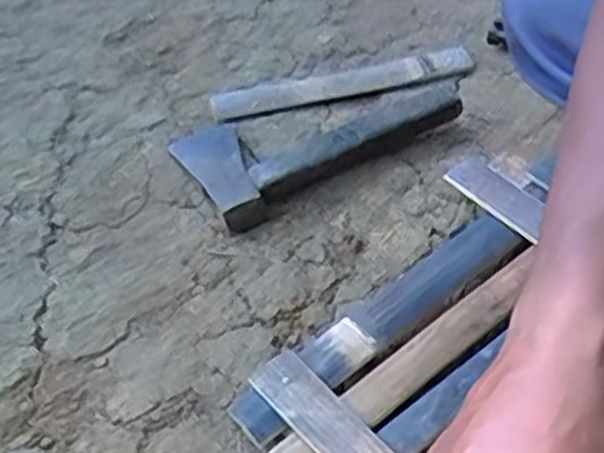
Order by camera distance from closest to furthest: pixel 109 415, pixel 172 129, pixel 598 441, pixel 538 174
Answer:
pixel 598 441 → pixel 109 415 → pixel 538 174 → pixel 172 129

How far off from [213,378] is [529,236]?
10.82 inches

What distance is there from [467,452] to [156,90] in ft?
1.992

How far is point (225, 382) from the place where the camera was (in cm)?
61.6

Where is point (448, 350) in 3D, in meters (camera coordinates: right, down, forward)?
(0.108, 0.091, 0.593)

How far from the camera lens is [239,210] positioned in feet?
2.329

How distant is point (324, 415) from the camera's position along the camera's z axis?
1.821 feet

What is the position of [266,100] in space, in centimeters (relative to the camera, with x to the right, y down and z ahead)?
(-3.5, -12.7, 83.0)

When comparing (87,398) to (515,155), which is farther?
(515,155)

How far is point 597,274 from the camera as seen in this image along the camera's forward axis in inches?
14.35

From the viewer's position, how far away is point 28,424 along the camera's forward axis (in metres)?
0.609

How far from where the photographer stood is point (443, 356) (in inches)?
23.23

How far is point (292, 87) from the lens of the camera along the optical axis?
0.843 m

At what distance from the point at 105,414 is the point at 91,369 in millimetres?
42

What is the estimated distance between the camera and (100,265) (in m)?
0.711

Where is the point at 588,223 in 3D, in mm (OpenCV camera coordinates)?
(134, -1, 376)

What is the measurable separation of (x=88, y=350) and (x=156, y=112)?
28.6 cm

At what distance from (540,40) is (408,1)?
45.3 centimetres

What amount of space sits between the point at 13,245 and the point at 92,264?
0.252ft

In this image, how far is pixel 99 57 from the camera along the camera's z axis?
0.900 metres

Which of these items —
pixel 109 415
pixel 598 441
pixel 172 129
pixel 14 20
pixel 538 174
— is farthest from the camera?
pixel 14 20

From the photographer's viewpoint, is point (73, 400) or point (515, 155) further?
point (515, 155)

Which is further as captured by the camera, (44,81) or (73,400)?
(44,81)
